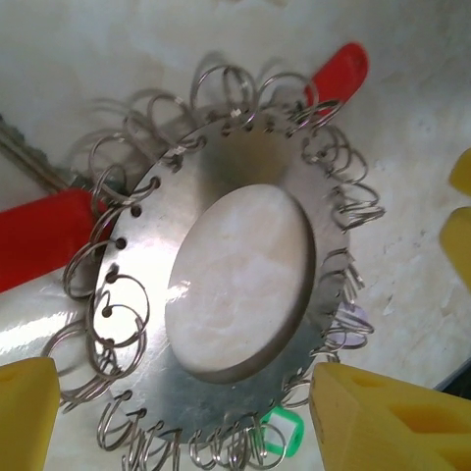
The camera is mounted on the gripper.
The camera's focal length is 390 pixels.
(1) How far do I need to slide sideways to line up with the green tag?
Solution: Right by 2.1 in
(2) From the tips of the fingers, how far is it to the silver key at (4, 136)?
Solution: 3.2 in
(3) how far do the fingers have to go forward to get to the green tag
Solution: 2.8 in
